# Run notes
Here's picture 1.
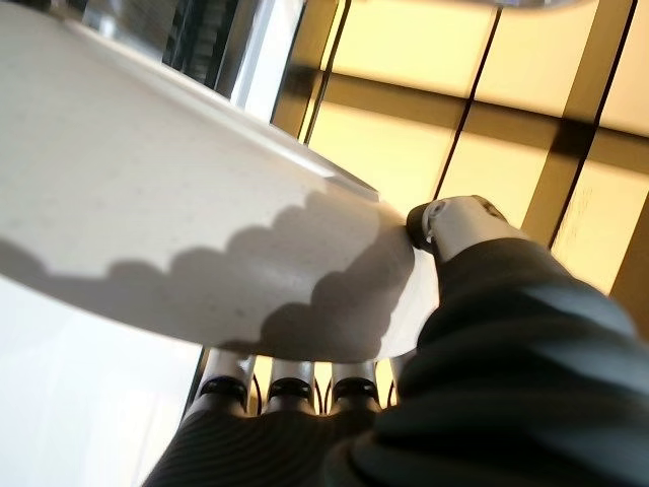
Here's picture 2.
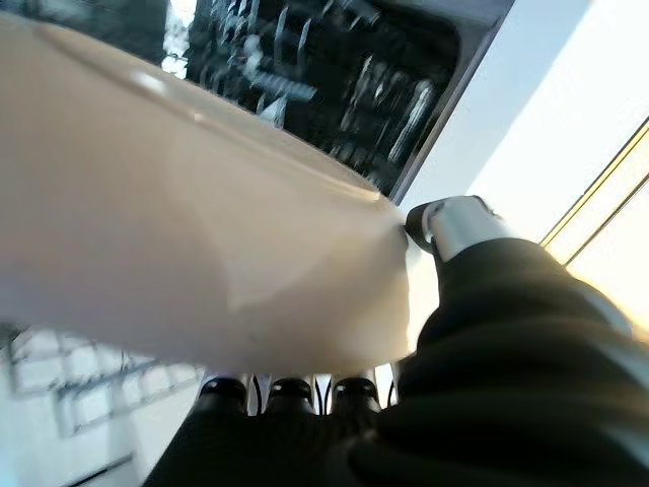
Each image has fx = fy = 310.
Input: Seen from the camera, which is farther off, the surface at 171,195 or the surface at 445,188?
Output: The surface at 445,188.
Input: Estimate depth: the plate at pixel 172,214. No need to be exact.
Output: 3 inches.
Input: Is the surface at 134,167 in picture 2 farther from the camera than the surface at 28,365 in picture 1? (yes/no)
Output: No.
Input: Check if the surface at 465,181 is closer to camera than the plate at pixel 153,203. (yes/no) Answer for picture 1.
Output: No.
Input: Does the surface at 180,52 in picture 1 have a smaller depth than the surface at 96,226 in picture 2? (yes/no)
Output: No.
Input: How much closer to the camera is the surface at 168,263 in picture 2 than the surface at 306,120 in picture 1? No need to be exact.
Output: 16 inches.
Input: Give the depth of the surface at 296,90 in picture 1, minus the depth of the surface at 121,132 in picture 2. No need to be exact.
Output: 16 inches.
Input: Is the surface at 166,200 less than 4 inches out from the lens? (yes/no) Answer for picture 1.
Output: Yes.
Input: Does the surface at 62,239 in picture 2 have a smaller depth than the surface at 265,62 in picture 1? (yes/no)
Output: Yes.
